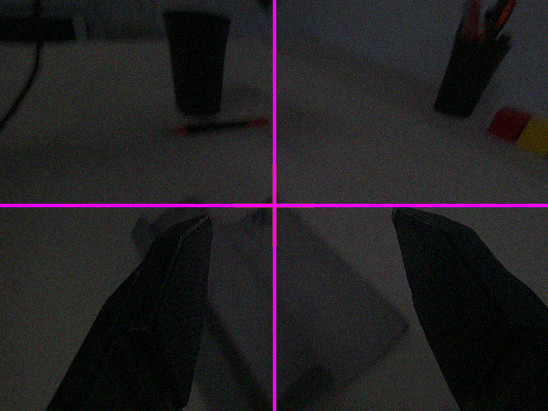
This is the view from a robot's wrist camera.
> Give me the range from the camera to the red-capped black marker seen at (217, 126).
About 417 mm
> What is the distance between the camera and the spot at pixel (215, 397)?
About 167 mm
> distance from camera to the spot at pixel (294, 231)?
About 284 mm
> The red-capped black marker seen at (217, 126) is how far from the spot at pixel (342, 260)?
About 241 mm
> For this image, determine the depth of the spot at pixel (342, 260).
About 263 mm
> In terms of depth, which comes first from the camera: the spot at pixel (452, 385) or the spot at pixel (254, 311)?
The spot at pixel (452, 385)
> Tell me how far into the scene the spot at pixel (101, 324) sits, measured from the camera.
About 60 mm
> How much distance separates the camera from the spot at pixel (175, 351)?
About 67 mm
